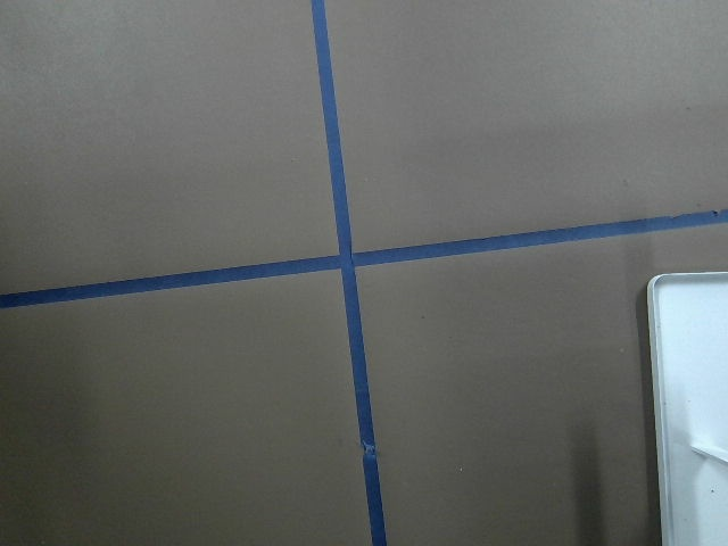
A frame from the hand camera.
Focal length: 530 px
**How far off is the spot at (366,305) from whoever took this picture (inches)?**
Approximately 15.0 inches.

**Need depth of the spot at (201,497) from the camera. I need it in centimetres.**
Approximately 37.5 centimetres.

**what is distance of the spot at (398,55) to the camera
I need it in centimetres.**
Approximately 39.4 centimetres.

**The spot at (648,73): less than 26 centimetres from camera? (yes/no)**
No.

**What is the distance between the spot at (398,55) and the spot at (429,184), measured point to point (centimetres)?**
Approximately 10.0 centimetres.

